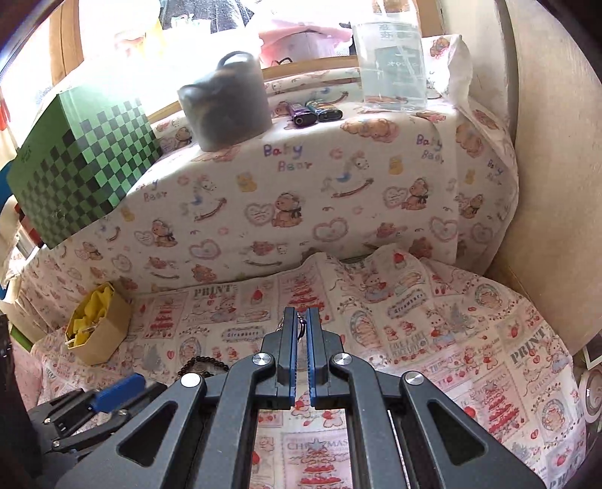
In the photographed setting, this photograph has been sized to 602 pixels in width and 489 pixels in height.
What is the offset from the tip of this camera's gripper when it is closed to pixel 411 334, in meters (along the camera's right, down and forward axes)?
(0.096, 0.035, 0.049)

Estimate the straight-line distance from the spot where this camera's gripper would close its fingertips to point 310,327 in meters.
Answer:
0.03

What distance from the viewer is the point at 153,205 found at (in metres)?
0.19

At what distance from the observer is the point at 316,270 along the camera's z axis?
22.9cm

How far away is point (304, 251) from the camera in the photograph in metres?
0.25

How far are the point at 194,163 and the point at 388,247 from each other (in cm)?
20.9

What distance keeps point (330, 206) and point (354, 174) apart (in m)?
0.04

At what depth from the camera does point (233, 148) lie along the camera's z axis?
0.570 feet

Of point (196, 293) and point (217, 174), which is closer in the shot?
point (217, 174)

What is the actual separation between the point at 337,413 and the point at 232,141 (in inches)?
9.34

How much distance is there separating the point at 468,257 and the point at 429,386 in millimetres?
292

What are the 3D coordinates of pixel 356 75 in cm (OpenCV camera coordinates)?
(6.9, -22.2, 21.7)

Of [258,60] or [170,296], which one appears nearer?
[258,60]

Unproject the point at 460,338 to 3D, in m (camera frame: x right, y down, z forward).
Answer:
(0.150, 0.080, 0.169)

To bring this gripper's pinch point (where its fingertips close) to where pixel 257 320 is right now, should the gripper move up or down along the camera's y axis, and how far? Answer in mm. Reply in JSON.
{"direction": "down", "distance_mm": 29}

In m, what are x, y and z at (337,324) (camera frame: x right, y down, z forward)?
(0.032, 0.061, 0.190)

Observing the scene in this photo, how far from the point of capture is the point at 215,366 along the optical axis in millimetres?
185

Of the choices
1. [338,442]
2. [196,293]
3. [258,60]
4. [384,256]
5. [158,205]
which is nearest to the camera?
[338,442]

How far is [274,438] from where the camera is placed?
133 millimetres

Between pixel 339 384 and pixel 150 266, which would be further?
pixel 150 266

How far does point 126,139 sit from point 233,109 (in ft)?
0.43

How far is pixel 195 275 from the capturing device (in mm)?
260

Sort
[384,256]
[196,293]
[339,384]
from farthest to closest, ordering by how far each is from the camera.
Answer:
[196,293], [384,256], [339,384]

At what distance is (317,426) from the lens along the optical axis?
0.14m

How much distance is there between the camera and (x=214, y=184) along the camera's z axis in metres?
0.18

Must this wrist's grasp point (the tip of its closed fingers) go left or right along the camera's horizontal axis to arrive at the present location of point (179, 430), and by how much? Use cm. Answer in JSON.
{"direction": "left", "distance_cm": 3.3}

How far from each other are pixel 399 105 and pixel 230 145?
0.552ft
